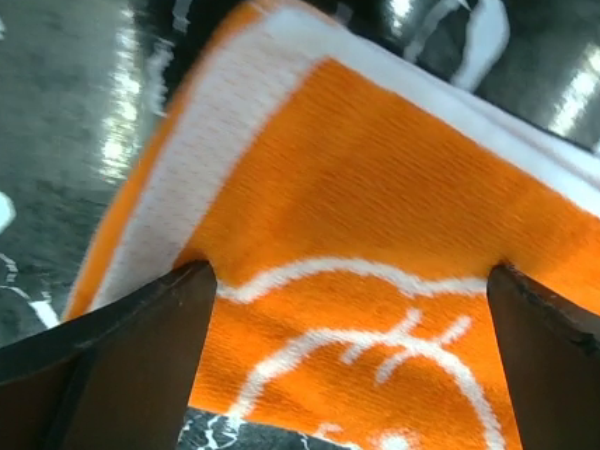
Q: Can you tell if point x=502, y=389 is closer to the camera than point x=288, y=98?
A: no
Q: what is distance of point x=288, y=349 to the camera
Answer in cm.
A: 15.9
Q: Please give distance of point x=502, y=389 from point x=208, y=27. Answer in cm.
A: 13.6
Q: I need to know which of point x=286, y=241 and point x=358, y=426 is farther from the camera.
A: point x=358, y=426
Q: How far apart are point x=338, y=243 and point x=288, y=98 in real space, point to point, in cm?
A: 4.0
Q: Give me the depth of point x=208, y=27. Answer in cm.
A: 11.8
